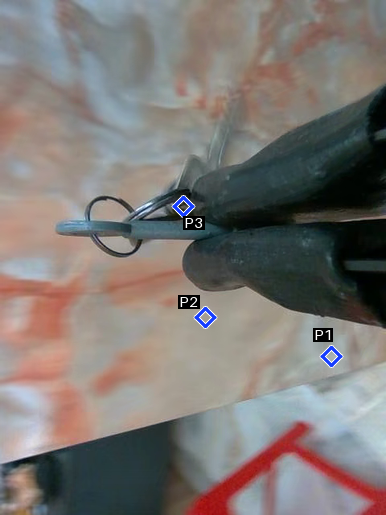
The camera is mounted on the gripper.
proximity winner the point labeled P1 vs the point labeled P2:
The point labeled P2.
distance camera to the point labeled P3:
3.9 inches.
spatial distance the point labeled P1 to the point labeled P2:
8.6 inches.
